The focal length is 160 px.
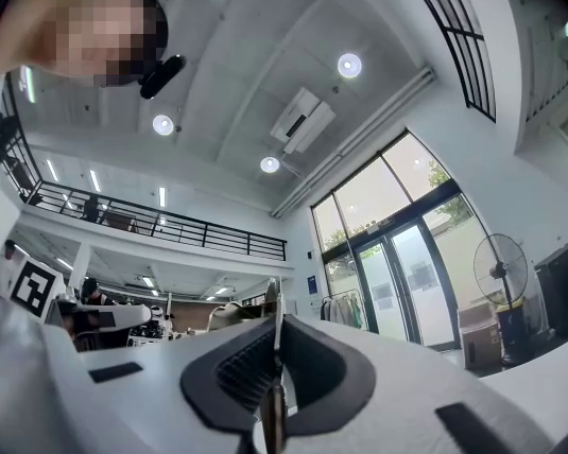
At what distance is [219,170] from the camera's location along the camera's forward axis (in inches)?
216.33

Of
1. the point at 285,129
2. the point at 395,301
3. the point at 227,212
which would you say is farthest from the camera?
the point at 227,212

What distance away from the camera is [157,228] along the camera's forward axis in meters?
3.539

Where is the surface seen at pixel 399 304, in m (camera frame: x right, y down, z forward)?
(2.302, 1.510, 2.544)

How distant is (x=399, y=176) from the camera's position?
3171mm

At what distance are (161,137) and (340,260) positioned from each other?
689.7 centimetres

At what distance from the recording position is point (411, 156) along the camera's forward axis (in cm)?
298.9

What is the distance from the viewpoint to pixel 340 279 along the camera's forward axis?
3.887 metres

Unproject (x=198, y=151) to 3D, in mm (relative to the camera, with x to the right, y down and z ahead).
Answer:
(-2982, -2692, 4935)

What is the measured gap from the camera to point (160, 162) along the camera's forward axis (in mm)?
4313

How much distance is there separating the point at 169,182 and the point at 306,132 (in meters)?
4.311

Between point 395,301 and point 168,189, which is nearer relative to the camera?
point 395,301

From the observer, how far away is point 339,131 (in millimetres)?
4451

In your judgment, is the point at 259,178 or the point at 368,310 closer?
the point at 368,310

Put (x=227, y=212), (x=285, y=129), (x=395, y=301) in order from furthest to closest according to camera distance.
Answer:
(x=227, y=212) → (x=285, y=129) → (x=395, y=301)

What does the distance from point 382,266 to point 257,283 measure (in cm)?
473.3

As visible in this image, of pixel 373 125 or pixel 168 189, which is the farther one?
pixel 168 189

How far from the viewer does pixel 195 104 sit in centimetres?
363.1

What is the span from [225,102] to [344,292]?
19.469ft

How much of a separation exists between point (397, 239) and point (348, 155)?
256.3 centimetres

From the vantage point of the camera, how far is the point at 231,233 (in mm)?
4702

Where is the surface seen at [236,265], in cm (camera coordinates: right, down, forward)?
(-127.0, 102.2, 404.7)

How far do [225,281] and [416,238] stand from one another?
5853 millimetres
